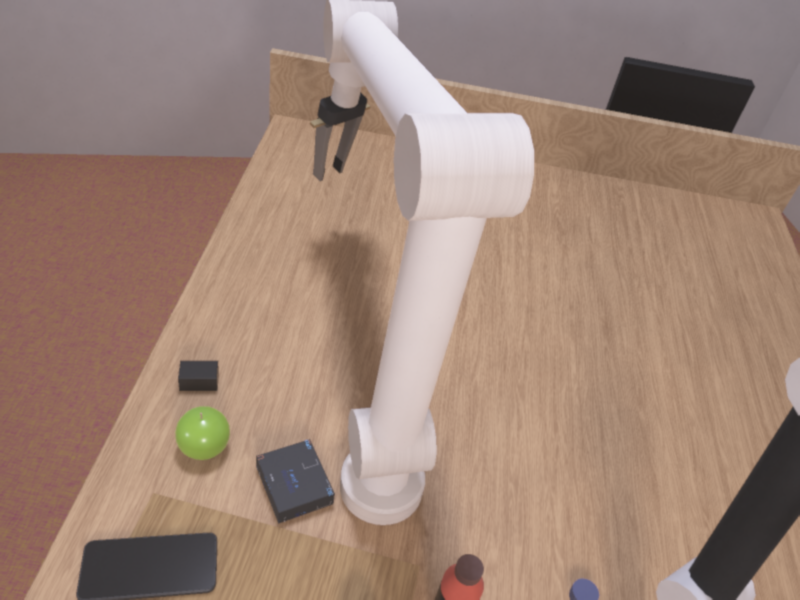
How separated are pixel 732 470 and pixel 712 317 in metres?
0.334

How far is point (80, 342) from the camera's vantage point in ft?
7.431

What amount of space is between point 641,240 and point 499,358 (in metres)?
0.476

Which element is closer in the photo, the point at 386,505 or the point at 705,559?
the point at 705,559

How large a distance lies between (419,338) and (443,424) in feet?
1.288

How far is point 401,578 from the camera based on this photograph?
0.895 metres

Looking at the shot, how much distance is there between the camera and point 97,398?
2126 millimetres

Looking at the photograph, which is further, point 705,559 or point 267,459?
point 267,459

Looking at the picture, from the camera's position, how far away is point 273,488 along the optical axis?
0.929m

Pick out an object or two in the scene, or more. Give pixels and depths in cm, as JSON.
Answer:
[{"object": "phone", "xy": [148, 567], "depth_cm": 85.6}, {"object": "bottle", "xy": [462, 580], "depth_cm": 77.9}]

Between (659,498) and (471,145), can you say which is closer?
(471,145)

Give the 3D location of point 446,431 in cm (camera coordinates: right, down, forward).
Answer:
(6.7, 19.0, 106.3)

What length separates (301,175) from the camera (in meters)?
1.469

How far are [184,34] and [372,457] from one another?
2.286 m

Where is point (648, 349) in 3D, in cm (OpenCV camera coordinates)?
(42.0, 8.4, 124.0)

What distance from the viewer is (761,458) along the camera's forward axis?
0.600 meters

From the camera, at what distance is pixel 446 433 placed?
3.479 feet

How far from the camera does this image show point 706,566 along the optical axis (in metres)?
0.677
